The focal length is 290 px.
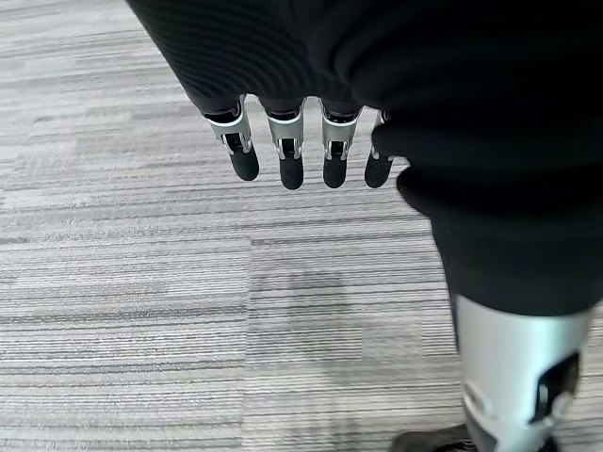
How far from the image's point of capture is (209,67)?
8.1cm

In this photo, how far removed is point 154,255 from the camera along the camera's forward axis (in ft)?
1.519

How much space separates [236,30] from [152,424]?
0.443 meters

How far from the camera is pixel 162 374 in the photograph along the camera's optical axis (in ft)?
1.280

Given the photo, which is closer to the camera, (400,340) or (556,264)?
(556,264)

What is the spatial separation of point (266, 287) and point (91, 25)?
0.863 meters

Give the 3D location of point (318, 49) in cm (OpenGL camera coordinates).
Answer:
(0.2, 4.0, -6.2)

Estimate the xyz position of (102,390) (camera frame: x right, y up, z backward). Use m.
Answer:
(-0.271, -0.194, -0.387)

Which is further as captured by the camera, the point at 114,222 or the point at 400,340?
the point at 114,222

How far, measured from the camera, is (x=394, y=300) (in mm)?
406

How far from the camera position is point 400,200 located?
47.2 cm

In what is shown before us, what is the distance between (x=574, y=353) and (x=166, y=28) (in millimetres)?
146

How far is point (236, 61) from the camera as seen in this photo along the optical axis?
0.254ft

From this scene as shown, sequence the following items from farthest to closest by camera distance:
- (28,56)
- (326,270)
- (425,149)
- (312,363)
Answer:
1. (28,56)
2. (326,270)
3. (312,363)
4. (425,149)

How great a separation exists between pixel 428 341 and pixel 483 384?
0.967 ft

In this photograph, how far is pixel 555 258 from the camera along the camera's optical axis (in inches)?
2.56

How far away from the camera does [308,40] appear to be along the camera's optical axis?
2.51 inches

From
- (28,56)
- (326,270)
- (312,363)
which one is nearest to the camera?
(312,363)

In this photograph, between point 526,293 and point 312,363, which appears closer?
point 526,293

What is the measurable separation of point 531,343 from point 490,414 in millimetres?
47

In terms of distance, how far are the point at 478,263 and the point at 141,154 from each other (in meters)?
0.621

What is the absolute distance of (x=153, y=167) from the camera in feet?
1.767

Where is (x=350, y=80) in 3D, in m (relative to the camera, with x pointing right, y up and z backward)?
(0.009, 0.036, -0.066)
